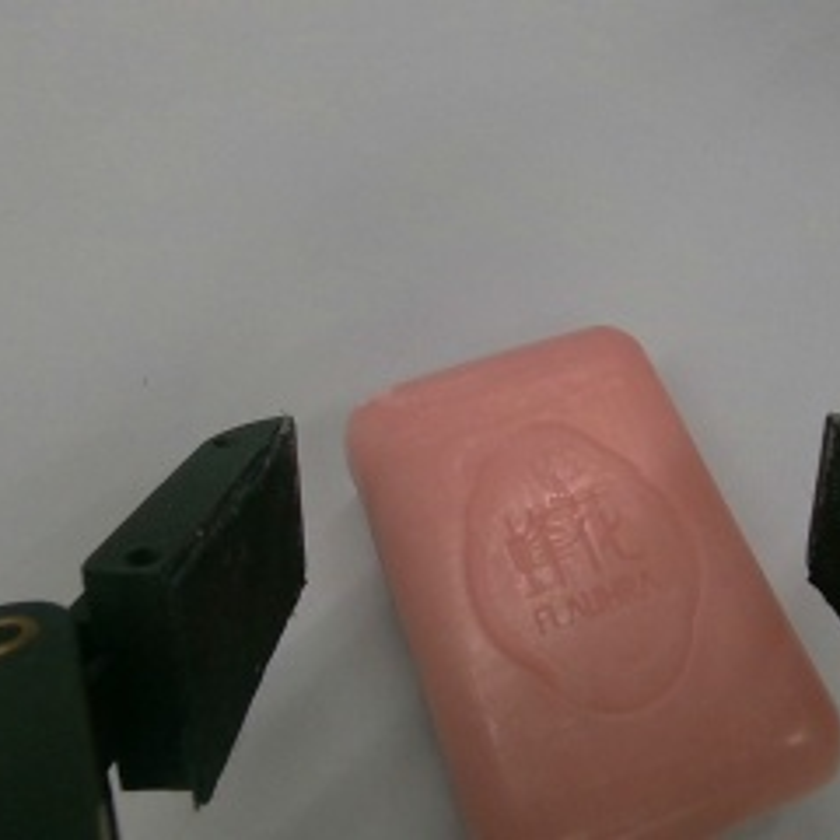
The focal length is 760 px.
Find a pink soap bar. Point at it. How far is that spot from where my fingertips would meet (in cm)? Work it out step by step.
Where the fingertips would meet: at (544, 470), depth ≈ 11.4 cm
Pink soap bar: at (635, 719), depth ≈ 10.0 cm
Ahead = object depth − fingertip depth = 10.0 − 11.4 = -1.4 cm
Right of the fingertips ≈ 1.1 cm
Down from the fingertips ≈ 3.2 cm
Total distance = √(ahead² + right² + down²) = √((-1.4)² + 1.1² + 3.2²) = 3.7 cm
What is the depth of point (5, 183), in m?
0.18
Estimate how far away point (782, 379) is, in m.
0.15
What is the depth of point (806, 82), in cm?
19.4
